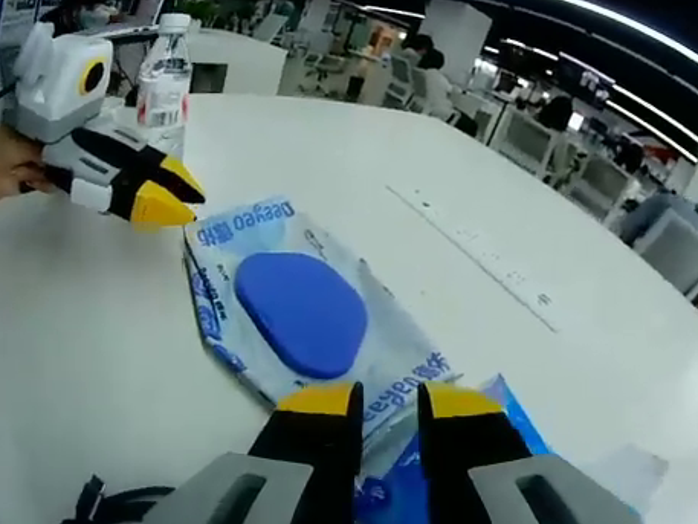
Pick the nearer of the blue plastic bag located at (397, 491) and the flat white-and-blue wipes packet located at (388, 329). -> the blue plastic bag
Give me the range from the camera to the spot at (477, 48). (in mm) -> about 4266 millimeters
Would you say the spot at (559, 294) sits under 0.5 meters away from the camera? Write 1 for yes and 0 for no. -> 1
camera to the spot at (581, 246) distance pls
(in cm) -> about 49.7 centimeters
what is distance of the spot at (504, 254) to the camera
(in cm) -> about 38.6 centimeters
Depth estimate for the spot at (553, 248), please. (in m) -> about 0.449 meters
